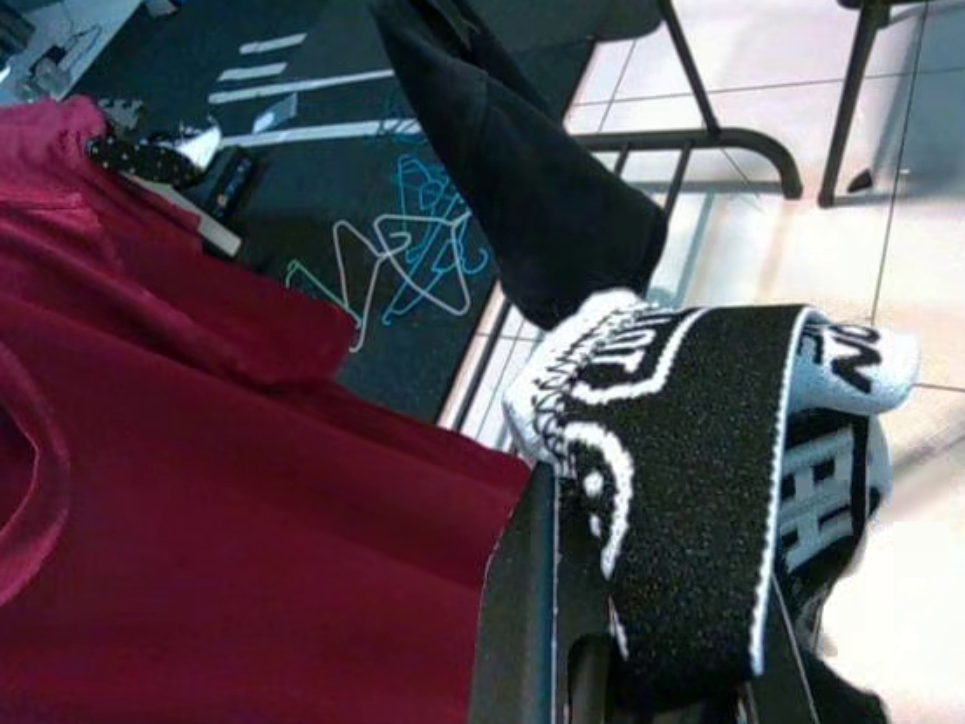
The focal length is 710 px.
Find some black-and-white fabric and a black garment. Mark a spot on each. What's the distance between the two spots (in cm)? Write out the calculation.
Black-and-white fabric: pixel (716, 431), depth ~ 7.0 cm
Black garment: pixel (571, 234), depth ~ 49.8 cm
Offset in the image plane ~ 7.6 cm
Depth offset = 49.8 - 7.0 = 42.8 cm
Total distance = sqrt(offset in the image plane**2 + depth offset**2) = sqrt(7.6**2 + 42.8**2) = 43.5 cm
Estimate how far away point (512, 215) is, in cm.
47.0
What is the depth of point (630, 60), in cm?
151.1
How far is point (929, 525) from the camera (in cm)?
83.2
